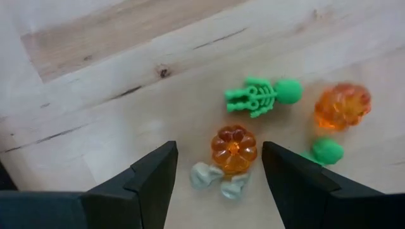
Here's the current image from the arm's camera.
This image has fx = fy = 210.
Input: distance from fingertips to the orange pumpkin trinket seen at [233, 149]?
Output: 7 millimetres
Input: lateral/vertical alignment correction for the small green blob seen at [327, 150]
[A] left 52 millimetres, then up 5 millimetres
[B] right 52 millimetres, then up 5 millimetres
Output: [B]
